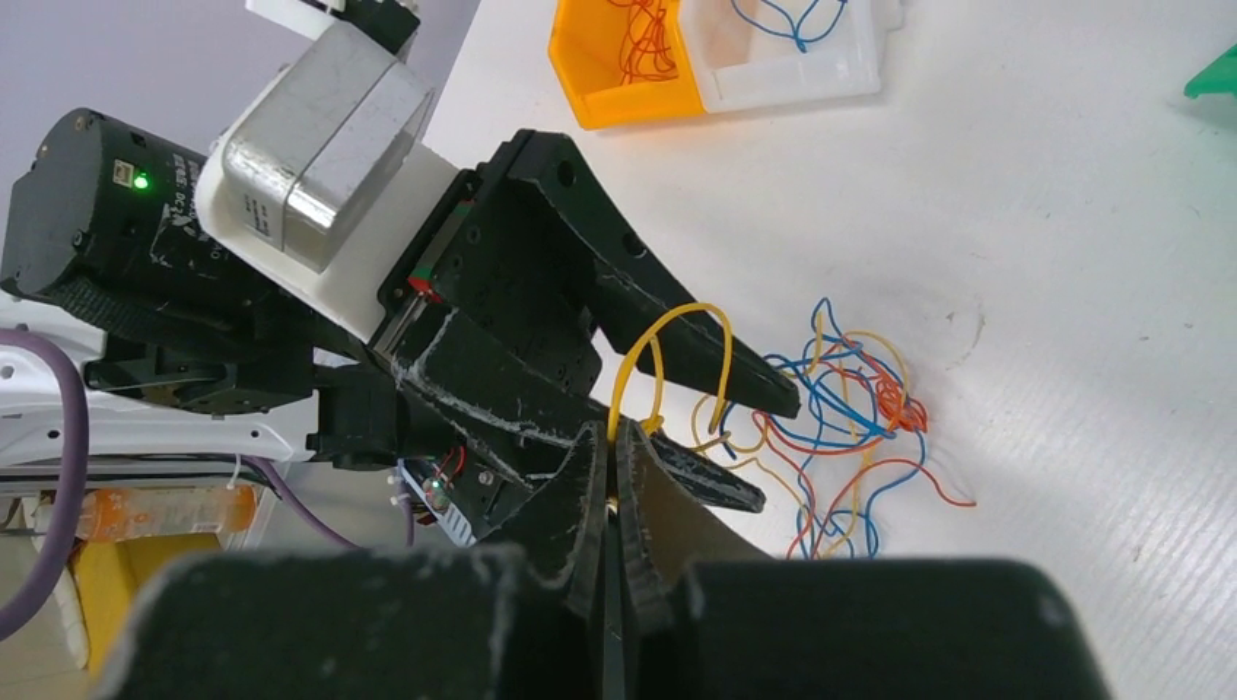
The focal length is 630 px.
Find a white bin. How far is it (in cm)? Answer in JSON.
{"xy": [753, 72], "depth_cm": 40.7}
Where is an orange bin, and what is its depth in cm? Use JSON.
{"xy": [616, 40], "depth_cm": 52.1}
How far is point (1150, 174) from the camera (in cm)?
31.0
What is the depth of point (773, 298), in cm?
42.6
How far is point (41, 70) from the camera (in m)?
0.527
